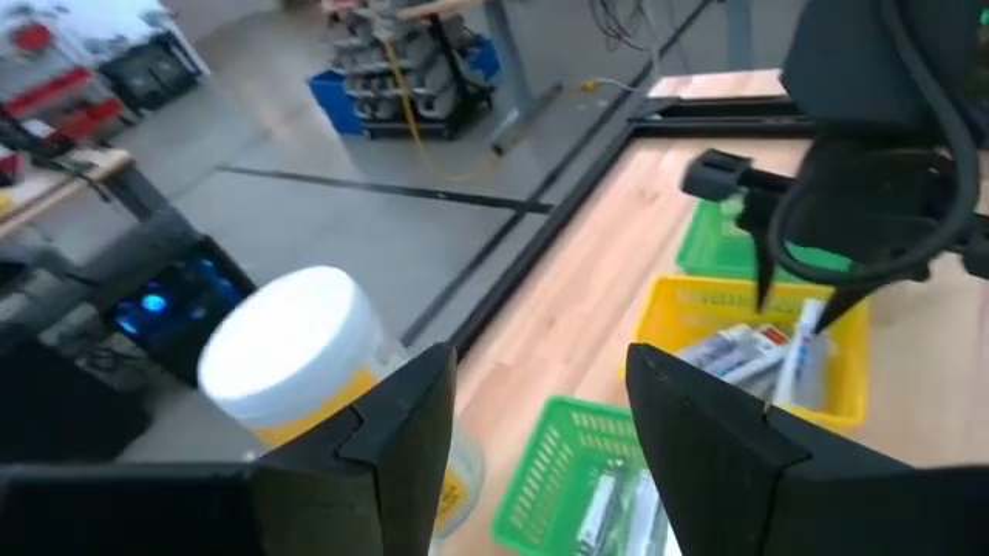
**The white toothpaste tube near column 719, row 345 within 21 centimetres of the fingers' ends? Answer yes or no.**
no

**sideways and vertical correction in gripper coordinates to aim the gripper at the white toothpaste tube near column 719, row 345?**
right: 16.4 centimetres, then down: 12.7 centimetres

